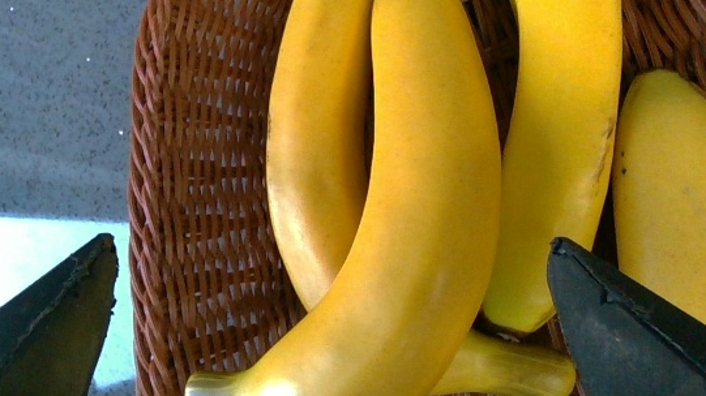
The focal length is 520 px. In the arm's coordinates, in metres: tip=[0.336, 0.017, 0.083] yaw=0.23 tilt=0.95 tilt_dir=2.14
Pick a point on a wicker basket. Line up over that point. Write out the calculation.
Wicker basket: at (215, 298)
Spot straight below the gripper: (396, 275)
Error right in the image ≈ -0.085 m
Error up in the image ≈ -0.004 m
Image right, in the arm's axes = (cos(yaw), sin(yaw)) = (cos(0.23), sin(0.23)) = (0.974, 0.228)
Image up, in the arm's axes = (-sin(yaw), cos(yaw)) = (-0.228, 0.974)
Move = error right · image right + error up · image up = -0.085 · (0.974, 0.228) + (-0.004) · (-0.228, 0.974) = (-0.082, -0.023) m
Target = tip + move = (0.336, 0.017) + (-0.082, -0.023) = (0.254, -0.006) m
Distance to move = √((-0.082)² + (-0.023)²) = 0.085 m
Lined up before moving (within 0.02 m)? 0.085 ≥ 0.02, so no
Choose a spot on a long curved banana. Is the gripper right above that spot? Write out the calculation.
Long curved banana: at (372, 349)
Spot straight below the gripper: (396, 275)
Error right in the image ≈ -0.008 m
Error up in the image ≈ -0.020 m
Image right, in the arm's axes = (cos(yaw), sin(yaw)) = (cos(0.23), sin(0.23)) = (0.974, 0.228)
Image up, in the arm's axes = (-sin(yaw), cos(yaw)) = (-0.228, 0.974)
Move = error right · image right + error up · image up = -0.008 · (0.974, 0.228) + (-0.020) · (-0.228, 0.974) = (-0.003, -0.021) m
Target = tip + move = (0.336, 0.017) + (-0.003, -0.021) = (0.333, -0.004) m
Distance to move = √((-0.003)² + (-0.021)²) = 0.021 m
Lined up (within 0.02 m)? 0.021 ≥ 0.02, so no
